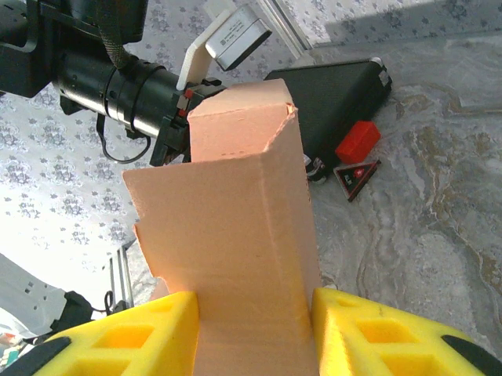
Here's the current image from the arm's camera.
You're looking through the wrist camera. How would you move to aim straight at the cardboard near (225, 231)?
[1] left: 8 millimetres, then down: 28 millimetres [2] left: 8 millimetres, then up: 28 millimetres
Answer:
2
sideways offset the black case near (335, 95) vs gripper
[1] left: 126 millimetres [2] right: 126 millimetres
Answer:
2
how far away is the cardboard from the camera in this shot
[1] 42 millimetres [2] 80 millimetres
Answer:
2
